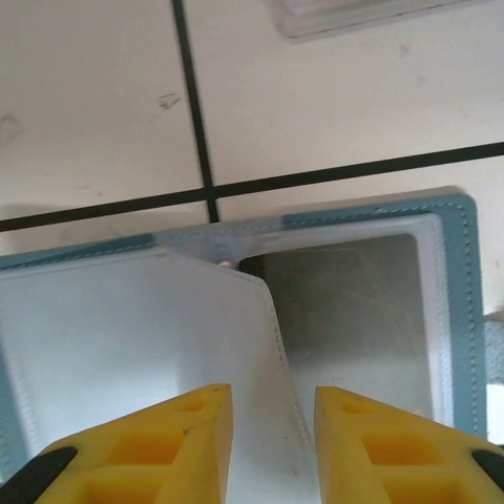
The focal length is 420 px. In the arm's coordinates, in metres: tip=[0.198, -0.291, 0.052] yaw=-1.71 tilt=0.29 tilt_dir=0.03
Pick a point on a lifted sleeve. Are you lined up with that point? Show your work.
Lifted sleeve: pixel (248, 347)
Going straight down, the gripper lands at: (277, 345)
Offset right in the image ≈ -0.009 m
Offset up in the image ≈ 0.000 m
Image right, in the arm's axes = (cos(yaw), sin(yaw)) = (cos(-1.71), sin(-1.71)) = (-0.139, -0.990)
Image up, in the arm's axes = (-sin(yaw), cos(yaw)) = (0.990, -0.139)
Move = offset right * image right + offset up * image up = -0.009 * (-0.139, -0.990) + 0.000 * (0.990, -0.139) = (0.001, 0.009) m
New position = tip + move = (0.198, -0.291) + (0.001, 0.009) = (0.199, -0.282) m
Length of the move = sqrt(0.001^2 + 0.009^2) = 0.009 m
Lined up (within 0.02 m)? 0.009 < 0.02, so yes
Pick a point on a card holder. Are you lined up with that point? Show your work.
Card holder: pixel (464, 315)
Going straight down, the gripper lands at: (277, 345)
Offset right in the image ≈ 0.056 m
Offset up in the image ≈ 0.010 m
Image right, in the arm's axes = (cos(yaw), sin(yaw)) = (cos(-1.71), sin(-1.71)) = (-0.139, -0.990)
Image up, in the arm's axes = (-sin(yaw), cos(yaw)) = (0.990, -0.139)
Move = offset right * image right + offset up * image up = 0.056 * (-0.139, -0.990) + 0.010 * (0.990, -0.139) = (0.002, -0.057) m
New position = tip + move = (0.198, -0.291) + (0.002, -0.057) = (0.200, -0.348) m
Length of the move = sqrt(0.002^2 + (-0.057)^2) = 0.057 m
Lined up (within 0.02 m)? 0.057 >= 0.02, so no
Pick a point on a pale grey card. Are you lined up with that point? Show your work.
Pale grey card: pixel (352, 315)
Going straight down, the gripper lands at: (277, 345)
Offset right in the image ≈ 0.023 m
Offset up in the image ≈ 0.009 m
Image right, in the arm's axes = (cos(yaw), sin(yaw)) = (cos(-1.71), sin(-1.71)) = (-0.139, -0.990)
Image up, in the arm's axes = (-sin(yaw), cos(yaw)) = (0.990, -0.139)
Move = offset right * image right + offset up * image up = 0.023 * (-0.139, -0.990) + 0.009 * (0.990, -0.139) = (0.006, -0.024) m
New position = tip + move = (0.198, -0.291) + (0.006, -0.024) = (0.204, -0.315) m
Length of the move = sqrt(0.006^2 + (-0.024)^2) = 0.025 m
Lined up (within 0.02 m)? 0.025 >= 0.02, so no
